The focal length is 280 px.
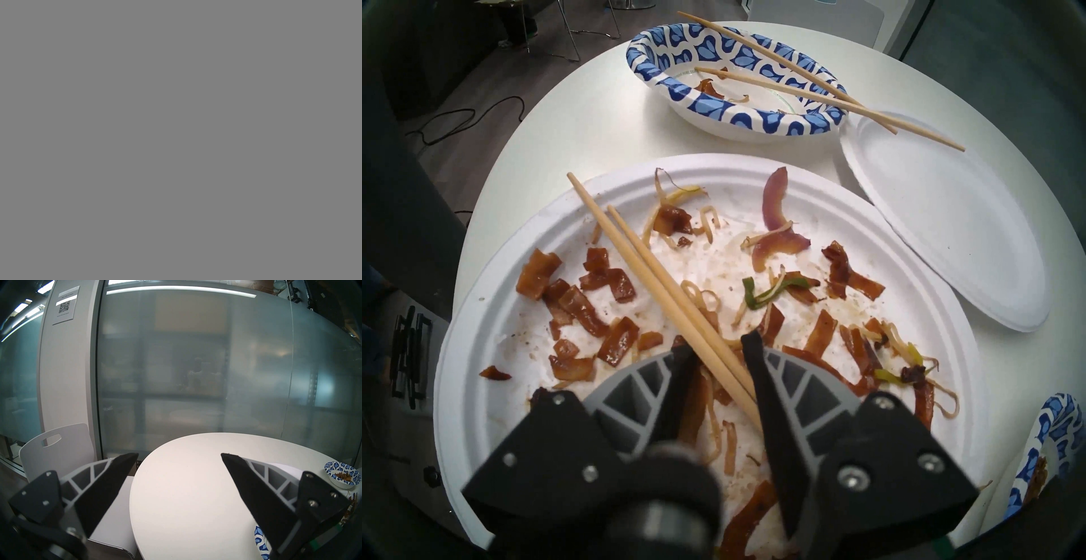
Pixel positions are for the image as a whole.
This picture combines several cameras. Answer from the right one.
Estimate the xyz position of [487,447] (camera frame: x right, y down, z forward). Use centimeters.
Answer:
(-9.2, 7.0, 8.7)

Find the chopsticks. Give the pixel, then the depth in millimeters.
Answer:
(660, 289), 127 millimeters

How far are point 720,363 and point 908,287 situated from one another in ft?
0.395

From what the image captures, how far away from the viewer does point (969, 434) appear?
4.39 inches

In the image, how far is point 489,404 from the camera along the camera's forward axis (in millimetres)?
97

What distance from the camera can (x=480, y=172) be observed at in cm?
108.4

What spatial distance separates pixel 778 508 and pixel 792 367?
0.207ft

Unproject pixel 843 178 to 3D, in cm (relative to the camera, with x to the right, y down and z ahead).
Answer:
(10.0, -7.6, 21.5)

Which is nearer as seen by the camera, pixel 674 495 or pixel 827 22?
pixel 674 495

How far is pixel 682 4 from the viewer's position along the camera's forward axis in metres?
2.646

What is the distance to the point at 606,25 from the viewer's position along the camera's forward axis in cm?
205.5

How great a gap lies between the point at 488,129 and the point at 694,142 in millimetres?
1719

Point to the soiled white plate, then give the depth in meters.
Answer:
(491, 312), 0.107 meters

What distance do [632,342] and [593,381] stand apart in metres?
0.023

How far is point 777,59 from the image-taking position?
0.208 meters

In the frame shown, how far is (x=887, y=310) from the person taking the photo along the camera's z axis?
154mm

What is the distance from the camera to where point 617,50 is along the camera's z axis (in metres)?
0.269

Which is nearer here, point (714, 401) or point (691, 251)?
point (714, 401)

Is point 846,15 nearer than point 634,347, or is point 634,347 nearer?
point 634,347
